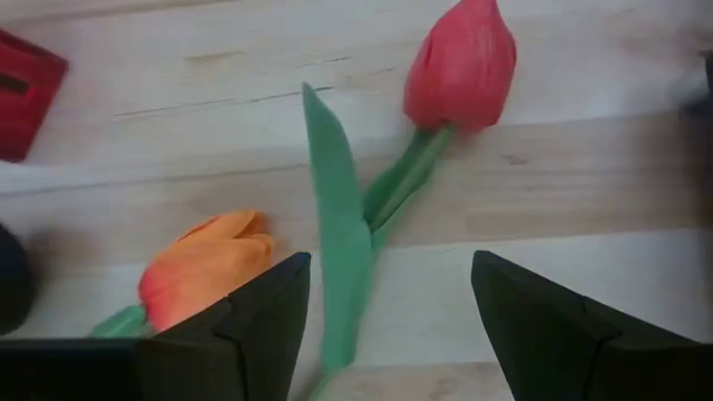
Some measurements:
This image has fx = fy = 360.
Seen from the camera, point 630,19 lies at a depth of 136 mm.
Taking depth into account, point 265,279 and point 630,19 are 161 mm apart.
Going straight from point 541,344 to point 673,56 covers 130 mm.
Relative to the camera, point 265,279 sits at a depth of 84 mm.
The camera sees point 552,199 at a depth of 133 mm.
The camera's distance to point 541,344 comes out to 73 mm.
